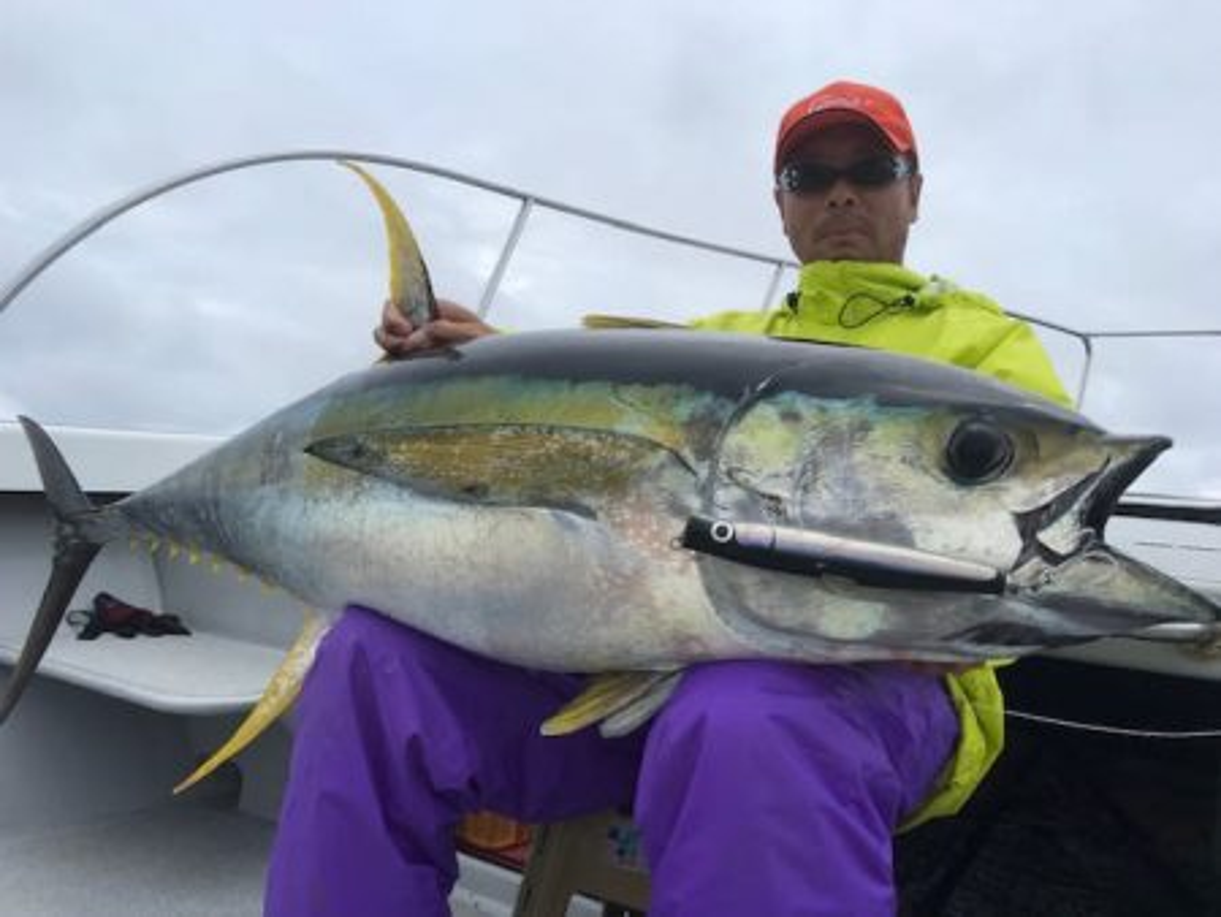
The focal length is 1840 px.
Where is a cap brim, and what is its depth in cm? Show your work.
Location: (826, 123)
Edges: (785, 137), (880, 126)
Apparent size = sqrt((880 - 785)^2 + (137 - 126)^2) = 96 px
Real size ≈ 11.9 cm
Distance from the camera = focal length * real size / apparent size = 1840 * 11.9 / 96 = 228.1 cm
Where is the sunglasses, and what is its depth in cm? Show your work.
Location: (850, 174)
Edges: (777, 180), (913, 166)
Apparent size = sqrt((913 - 777)^2 + (180 - 166)^2) = 137 px
Real size ≈ 17.1 cm
Distance from the camera = focal length * real size / apparent size = 1840 * 17.1 / 137 = 229.7 cm
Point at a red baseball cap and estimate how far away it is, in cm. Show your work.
Location: (845, 112)
Edges: (782, 120), (904, 112)
Apparent size = sqrt((904 - 782)^2 + (120 - 112)^2) = 122 px
Real size ≈ 15.1 cm
Distance from the camera = focal length * real size / apparent size = 1840 * 15.1 / 122 = 227.7 cm
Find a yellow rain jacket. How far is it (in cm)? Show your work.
Location: (948, 343)
Edges: (888, 267), (986, 771)
Apparent size = sqrt((986 - 888)^2 + (771 - 267)^2) = 513 px
Real size ≈ 61.4 cm
Distance from the camera = focal length * real size / apparent size = 1840 * 61.4 / 513 = 220.2 cm
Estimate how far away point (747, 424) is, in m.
1.69
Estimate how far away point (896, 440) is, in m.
1.65
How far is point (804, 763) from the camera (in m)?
1.66
